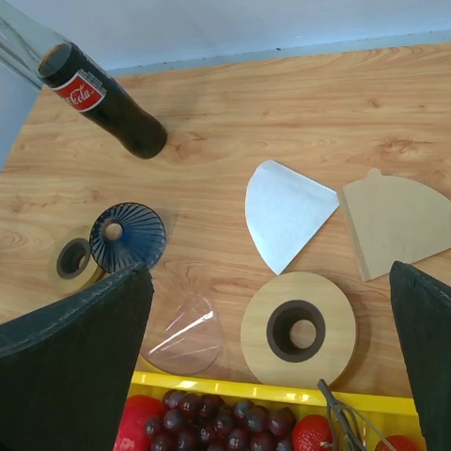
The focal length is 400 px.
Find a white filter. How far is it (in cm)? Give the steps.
Pixel: (286, 214)
Endpoints: (253, 239), (306, 176)
Apparent size = √((306 - 253)² + (239 - 176)²) = 82 px
Real size ≈ 10.1 cm
Distance = focal length × real size / apparent size = 400 × 10.1 / 82 = 49.3 cm
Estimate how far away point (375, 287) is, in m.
0.41
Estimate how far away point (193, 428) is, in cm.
36.7
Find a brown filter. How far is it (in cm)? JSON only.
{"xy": [403, 222], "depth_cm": 41.3}
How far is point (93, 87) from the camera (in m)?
0.49
